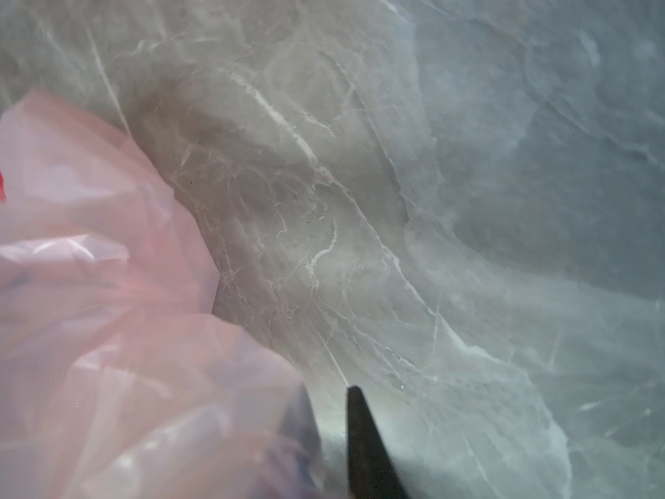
Q: depth of pixel 633,437
Measure in cm. Answer in a sentence.
A: It's about 16.0 centimetres away.
Q: Less than 10 centimetres between the lens and pixel 513,173? (yes/no)
A: No
Q: Which is nearer in depth, pixel 233,197 or pixel 328,386? Answer in a sentence.
A: That's pixel 328,386.
Q: Is pixel 397,230 in excess of 10 centimetres from the lens? (yes/no)
A: Yes
Q: Range to pixel 584,458? Measure in cm. Answer in a sentence.
A: I'd say 16.3 centimetres.
Q: Any idea how far pixel 328,386 is from pixel 633,437? Measure in cm. Answer in a sentence.
A: I'd say 17.8 centimetres.
